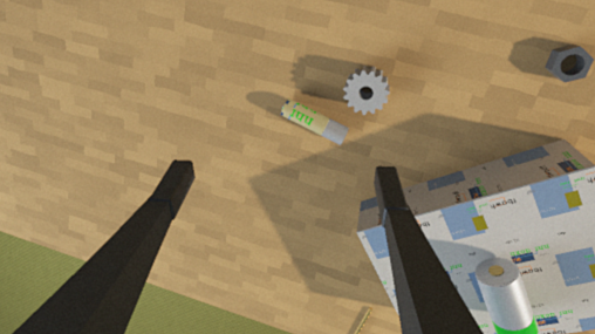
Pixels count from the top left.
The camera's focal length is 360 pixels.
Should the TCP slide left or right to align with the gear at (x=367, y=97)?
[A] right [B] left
A
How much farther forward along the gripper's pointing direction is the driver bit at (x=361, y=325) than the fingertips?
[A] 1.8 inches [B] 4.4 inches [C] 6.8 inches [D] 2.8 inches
C
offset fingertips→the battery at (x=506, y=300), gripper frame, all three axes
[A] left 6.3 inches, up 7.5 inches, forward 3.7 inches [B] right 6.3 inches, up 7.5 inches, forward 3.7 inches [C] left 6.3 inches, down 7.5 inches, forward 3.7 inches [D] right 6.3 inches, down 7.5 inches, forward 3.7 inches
D
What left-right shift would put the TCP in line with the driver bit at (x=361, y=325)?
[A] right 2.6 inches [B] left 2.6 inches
A
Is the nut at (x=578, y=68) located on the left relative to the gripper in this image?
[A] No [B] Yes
A
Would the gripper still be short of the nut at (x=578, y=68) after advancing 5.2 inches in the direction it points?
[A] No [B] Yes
B
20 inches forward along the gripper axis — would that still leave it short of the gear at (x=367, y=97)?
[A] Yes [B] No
B
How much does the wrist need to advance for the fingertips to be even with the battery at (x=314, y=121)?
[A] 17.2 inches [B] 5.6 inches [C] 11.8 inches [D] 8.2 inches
D
